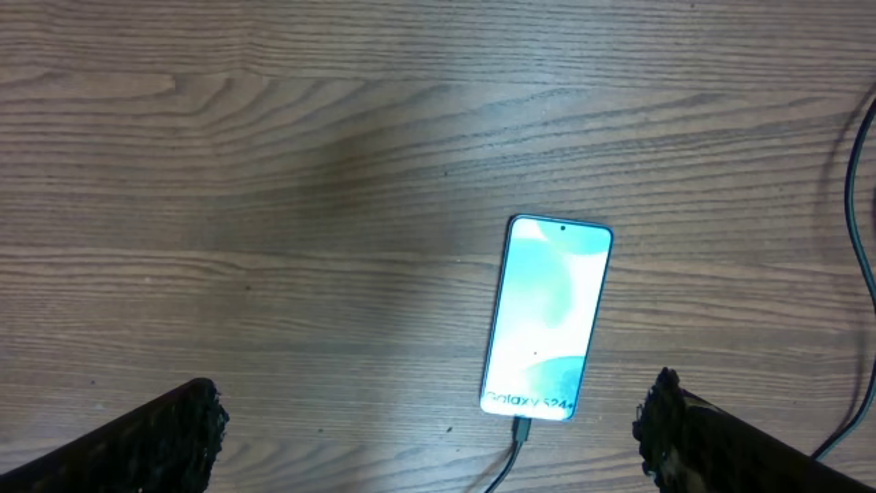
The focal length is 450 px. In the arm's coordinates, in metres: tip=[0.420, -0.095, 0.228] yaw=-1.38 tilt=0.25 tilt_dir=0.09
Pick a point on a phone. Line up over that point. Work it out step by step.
Phone: at (557, 248)
Spot straight below the gripper: (430, 228)
Gap right in the image ≈ 0.092 m
Gap up in the image ≈ -0.013 m
Image right, in the arm's axes = (cos(yaw), sin(yaw)) = (cos(-1.38), sin(-1.38)) = (0.190, -0.982)
Image up, in the arm's axes = (-sin(yaw), cos(yaw)) = (0.982, 0.190)
Move = gap right * image right + gap up * image up = 0.092 * (0.190, -0.982) + (-0.013) * (0.982, 0.190) = (0.005, -0.093) m
Goal = tip + move = (0.420, -0.095) + (0.005, -0.093) = (0.425, -0.188) m
Distance to move = sqrt(0.005^2 + (-0.093)^2) = 0.093 m
Lined up before the move (within 0.02 m)? 0.093 >= 0.02, so no
